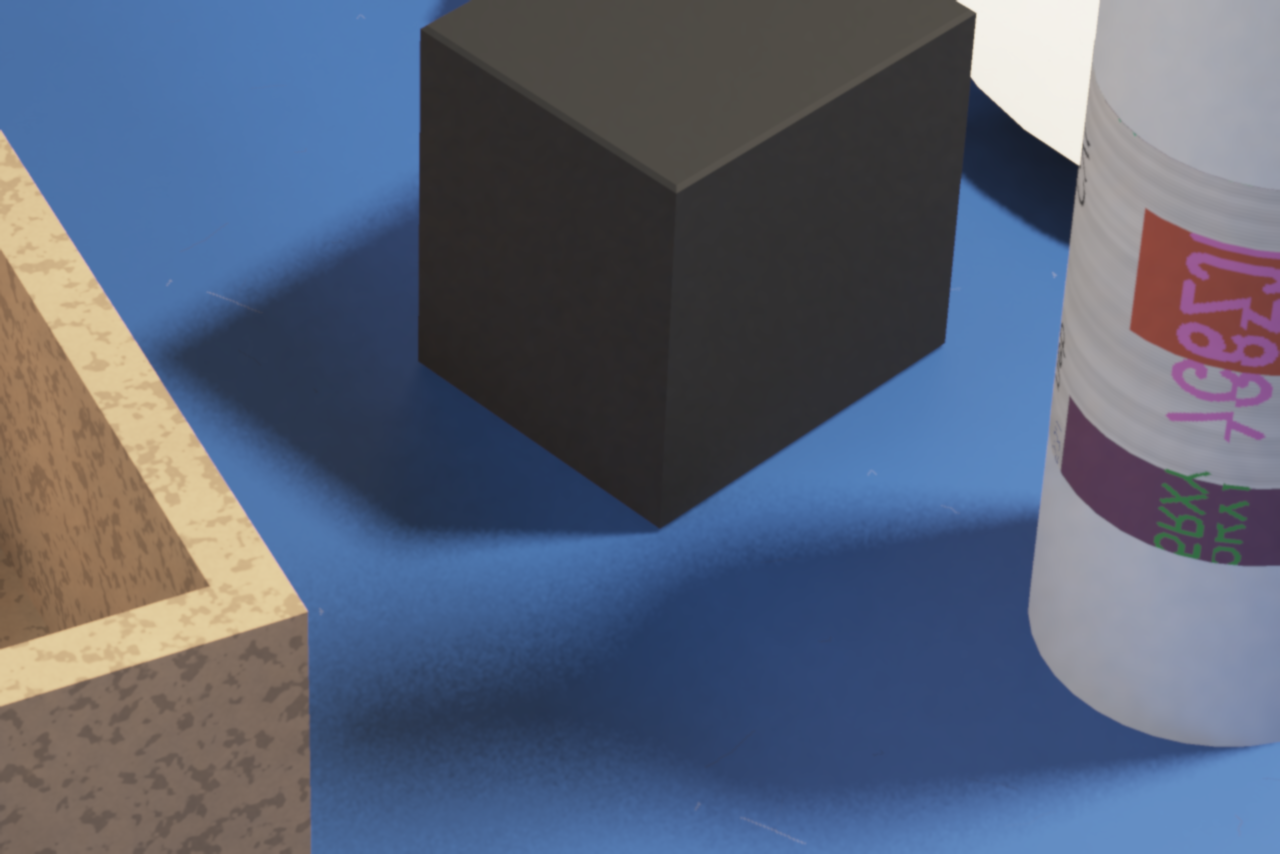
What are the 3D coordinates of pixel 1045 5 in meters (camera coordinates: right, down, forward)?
(0.077, -0.080, 0.943)

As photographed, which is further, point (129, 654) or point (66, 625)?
point (66, 625)

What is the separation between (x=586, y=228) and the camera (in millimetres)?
816

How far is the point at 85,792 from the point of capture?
717 millimetres

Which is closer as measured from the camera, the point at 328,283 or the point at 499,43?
the point at 499,43

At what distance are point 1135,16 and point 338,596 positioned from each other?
180 mm

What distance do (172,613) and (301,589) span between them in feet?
0.377

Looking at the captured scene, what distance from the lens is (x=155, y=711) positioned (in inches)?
28.07

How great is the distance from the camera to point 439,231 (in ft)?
2.782

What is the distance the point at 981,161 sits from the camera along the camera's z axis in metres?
0.922

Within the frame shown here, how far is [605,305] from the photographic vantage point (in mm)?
822

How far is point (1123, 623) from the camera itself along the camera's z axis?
797 mm

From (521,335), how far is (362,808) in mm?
97

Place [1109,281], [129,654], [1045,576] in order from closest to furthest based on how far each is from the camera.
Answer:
1. [129,654]
2. [1109,281]
3. [1045,576]

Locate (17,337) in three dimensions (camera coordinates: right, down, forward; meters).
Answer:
(-0.098, -0.014, 0.780)

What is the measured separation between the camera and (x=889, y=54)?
2.697 feet

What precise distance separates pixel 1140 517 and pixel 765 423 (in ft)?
0.295
